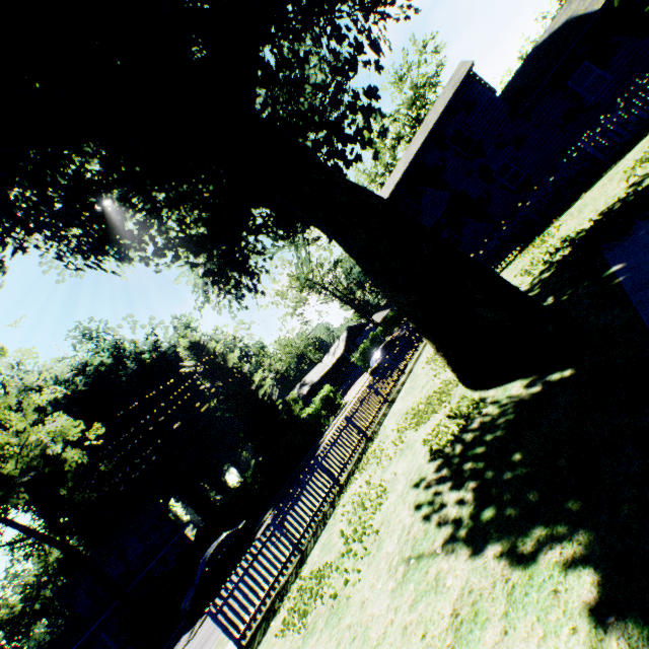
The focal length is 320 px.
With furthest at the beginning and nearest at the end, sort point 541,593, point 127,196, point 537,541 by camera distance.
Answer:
1. point 127,196
2. point 537,541
3. point 541,593

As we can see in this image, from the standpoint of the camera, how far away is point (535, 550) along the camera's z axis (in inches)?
129

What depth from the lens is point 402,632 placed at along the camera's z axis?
3.99 m

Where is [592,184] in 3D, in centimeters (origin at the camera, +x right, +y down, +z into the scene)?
(1060, -555, 1282)

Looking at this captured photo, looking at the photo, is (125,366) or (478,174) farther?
(125,366)

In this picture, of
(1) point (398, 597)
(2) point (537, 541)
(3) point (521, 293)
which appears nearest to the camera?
(2) point (537, 541)

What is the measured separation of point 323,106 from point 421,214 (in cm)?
1133

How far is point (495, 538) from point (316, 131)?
14.9 m

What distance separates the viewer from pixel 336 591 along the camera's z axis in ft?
20.1

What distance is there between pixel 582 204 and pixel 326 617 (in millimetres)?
14726

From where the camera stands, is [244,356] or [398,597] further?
[244,356]

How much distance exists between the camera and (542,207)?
46.8 ft

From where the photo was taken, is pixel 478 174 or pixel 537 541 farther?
pixel 478 174

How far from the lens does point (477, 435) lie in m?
5.97

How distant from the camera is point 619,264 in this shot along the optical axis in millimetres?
6180

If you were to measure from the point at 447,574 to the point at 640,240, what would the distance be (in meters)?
6.80

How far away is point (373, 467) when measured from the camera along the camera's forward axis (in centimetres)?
984

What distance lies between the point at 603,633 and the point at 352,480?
8833 millimetres

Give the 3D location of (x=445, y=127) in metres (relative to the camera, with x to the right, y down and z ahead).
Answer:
(7.44, -12.11, 19.92)

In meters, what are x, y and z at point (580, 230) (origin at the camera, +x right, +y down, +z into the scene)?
(7.50, -2.75, 9.50)

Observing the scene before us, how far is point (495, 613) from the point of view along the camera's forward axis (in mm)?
3146

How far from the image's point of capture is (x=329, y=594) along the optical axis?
6305mm

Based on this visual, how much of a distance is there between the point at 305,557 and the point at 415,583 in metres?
5.83
